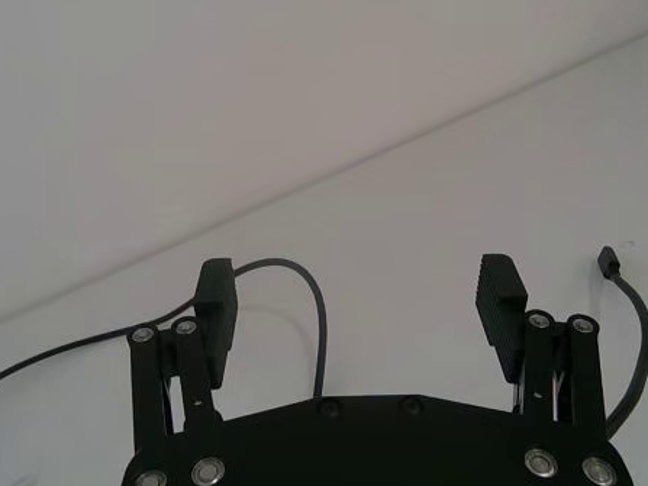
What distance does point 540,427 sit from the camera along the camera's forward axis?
108 mm

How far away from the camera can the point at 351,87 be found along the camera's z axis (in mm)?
561

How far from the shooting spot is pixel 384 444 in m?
0.105

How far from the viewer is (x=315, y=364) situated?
1.252 feet

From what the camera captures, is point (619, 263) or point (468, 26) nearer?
point (619, 263)

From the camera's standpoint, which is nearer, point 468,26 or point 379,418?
point 379,418

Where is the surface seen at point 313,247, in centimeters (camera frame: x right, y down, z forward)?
(-0.8, 0.3, 48.9)

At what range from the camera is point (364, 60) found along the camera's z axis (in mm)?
556

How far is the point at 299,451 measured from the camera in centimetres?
10.5

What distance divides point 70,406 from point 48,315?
0.111m

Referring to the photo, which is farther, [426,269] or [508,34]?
[508,34]

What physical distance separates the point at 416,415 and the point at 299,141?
46.3cm

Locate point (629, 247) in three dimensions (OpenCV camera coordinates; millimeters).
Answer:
(223, 3, 409)

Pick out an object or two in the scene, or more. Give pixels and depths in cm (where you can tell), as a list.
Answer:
- plug (611, 258): 38.3 cm
- cable (322, 322)

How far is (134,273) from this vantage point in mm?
500

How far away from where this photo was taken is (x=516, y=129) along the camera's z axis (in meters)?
0.604

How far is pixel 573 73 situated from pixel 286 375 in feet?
1.847

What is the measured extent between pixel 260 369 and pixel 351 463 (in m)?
0.293
